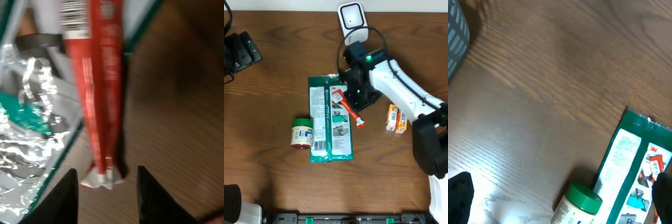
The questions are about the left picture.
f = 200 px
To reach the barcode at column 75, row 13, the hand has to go left.
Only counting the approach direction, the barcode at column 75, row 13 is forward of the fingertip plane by 40 mm.
